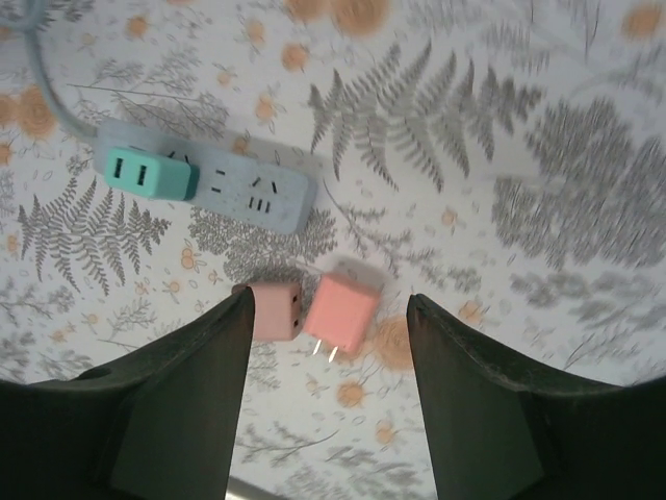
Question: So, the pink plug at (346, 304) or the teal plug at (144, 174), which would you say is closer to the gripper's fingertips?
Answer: The pink plug

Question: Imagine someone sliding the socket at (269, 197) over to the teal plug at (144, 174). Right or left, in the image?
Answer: Left

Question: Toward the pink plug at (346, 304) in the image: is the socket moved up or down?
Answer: Down

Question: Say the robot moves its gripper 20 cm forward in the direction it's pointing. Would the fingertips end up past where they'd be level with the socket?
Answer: Yes

